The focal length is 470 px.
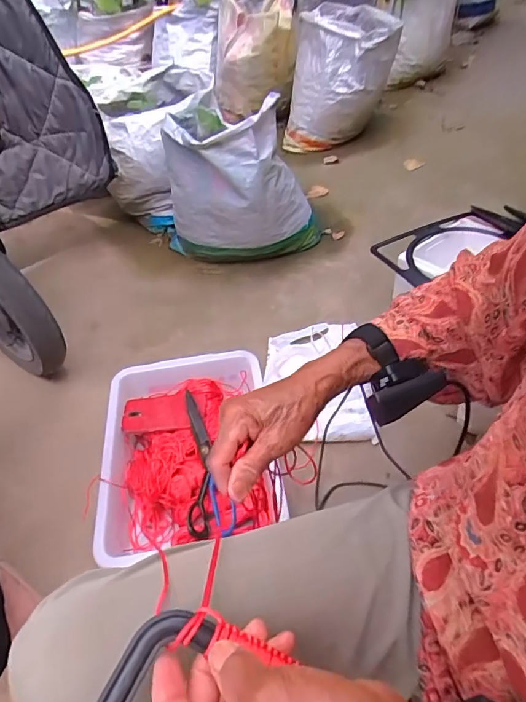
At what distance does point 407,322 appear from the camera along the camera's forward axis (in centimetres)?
44.2

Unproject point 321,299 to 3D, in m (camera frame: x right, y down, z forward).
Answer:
(0.160, -0.142, 1.288)

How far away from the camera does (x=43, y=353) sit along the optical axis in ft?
3.348

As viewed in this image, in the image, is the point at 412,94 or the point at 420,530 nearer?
the point at 420,530

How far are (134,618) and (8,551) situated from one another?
657 mm

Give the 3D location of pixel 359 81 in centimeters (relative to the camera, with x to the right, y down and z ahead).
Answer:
(35.1, -97.8, 171.0)

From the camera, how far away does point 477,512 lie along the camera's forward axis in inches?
12.02

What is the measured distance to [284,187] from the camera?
1272 millimetres

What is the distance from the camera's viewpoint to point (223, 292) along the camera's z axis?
134.3 centimetres

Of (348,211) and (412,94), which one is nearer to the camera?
(348,211)

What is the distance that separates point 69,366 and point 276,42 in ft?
5.218

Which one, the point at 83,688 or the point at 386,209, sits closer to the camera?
the point at 83,688

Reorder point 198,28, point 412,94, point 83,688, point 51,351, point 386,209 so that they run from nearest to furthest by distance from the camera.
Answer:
point 83,688 → point 51,351 → point 386,209 → point 198,28 → point 412,94

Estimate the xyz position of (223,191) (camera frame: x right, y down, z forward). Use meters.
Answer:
(-0.100, -0.408, 1.204)

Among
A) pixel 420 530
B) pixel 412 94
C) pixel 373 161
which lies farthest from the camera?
pixel 412 94

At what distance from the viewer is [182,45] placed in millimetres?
2113

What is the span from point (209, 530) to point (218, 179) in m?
0.838

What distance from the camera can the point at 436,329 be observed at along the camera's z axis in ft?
1.435

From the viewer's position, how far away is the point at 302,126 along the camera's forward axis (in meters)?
1.882

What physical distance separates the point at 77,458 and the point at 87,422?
90 mm

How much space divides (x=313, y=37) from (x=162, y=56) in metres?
0.785

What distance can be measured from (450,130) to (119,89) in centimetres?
134.3

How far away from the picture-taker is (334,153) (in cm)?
186.4
